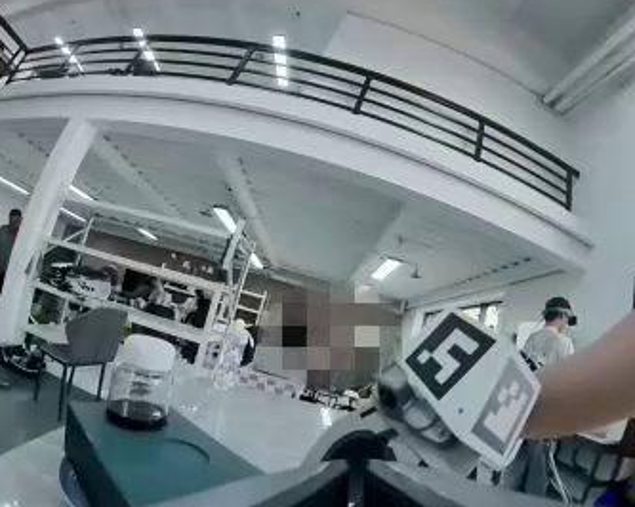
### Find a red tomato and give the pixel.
I don't see a red tomato.

### From where this photo was taken, how far away is the surface at [409, 166]? Answer in a sentence.
The camera is separated from the surface at [409, 166] by 2.5 m.

### I'd like to know the distance between the surface at [338, 132] and the surface at [212, 73]. Answer in a sentence.
The estimated distance from the surface at [212, 73] to the surface at [338, 132] is 1.8 m.

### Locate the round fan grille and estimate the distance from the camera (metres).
The camera can't see the round fan grille from here.

